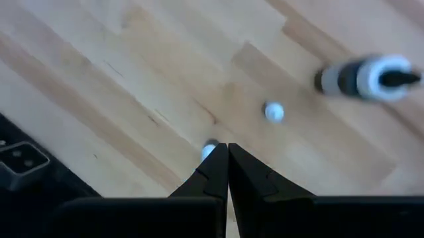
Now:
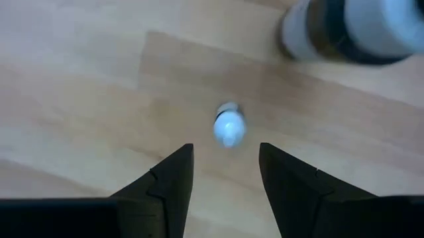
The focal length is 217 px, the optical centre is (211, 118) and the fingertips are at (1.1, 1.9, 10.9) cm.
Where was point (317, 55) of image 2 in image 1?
[340, 93]
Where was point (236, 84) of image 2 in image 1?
[283, 93]
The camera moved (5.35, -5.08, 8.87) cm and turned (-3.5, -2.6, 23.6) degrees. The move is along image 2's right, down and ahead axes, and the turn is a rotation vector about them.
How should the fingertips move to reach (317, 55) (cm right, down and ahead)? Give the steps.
In image 1: (340, 93)
Lens distortion: small
Corrected for the turn = (340, 93) rotated by (3.5, 2.6, -23.6) degrees = (331, 25)
Parallax in y = 25 - 55 = -30 px
Pixels from centre = 25 - 118 = -93 px
Depth = (focal length * move down - pixels from centre * move ahead) / parallax = (217 * (-5.08) - (-93) * 8.87) / (-30) = (-1102.36 - (-824.91)) / (-30) = -277.45 / (-30) = 9.2 cm
Right of the camera = (x - centre x) * depth / focal length = (317 - 211) * 9.2 / 217 = 4.5 cm
Down from the camera = (y - centre y) * depth / focal length = (55 - 118) * 9.2 / 217 = -2.7 cm
From the fingertips = (right, down, depth) - fingertips = (4.5, -2.7, 9.2) - (1.1, 1.9, 10.9) = (3.4, -4.6, -1.7) cm
Between the fingers? no
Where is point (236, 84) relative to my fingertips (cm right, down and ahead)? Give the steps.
In image 1: (283, 93)
Lens distortion: small
Corrected for the turn = (283, 93) rotated by (3.5, 2.6, -23.6) degrees = (276, 50)
Parallax in x = 276 - 236 = 40 px
Pixels from centre = 276 - 211 = 65 px
Depth = (focal length * move right - pixels from centre * move ahead) / parallax = (217 * 5.35 - 65 * 8.87) / 40 = (1160.95 - 576.55) / 40 = 584.4 / 40 = 14.6 cm
Right of the camera = (x - centre x) * depth / focal length = (236 - 211) * 14.6 / 217 = 1.7 cm
Down from the camera = (y - centre y) * depth / focal length = (84 - 118) * 14.6 / 217 = -2.3 cm
From the fingertips = (right, down, depth) - fingertips = (1.7, -2.3, 14.6) - (1.1, 1.9, 10.9) = (0.6, -4.2, 3.7) cm
Between the fingers? no
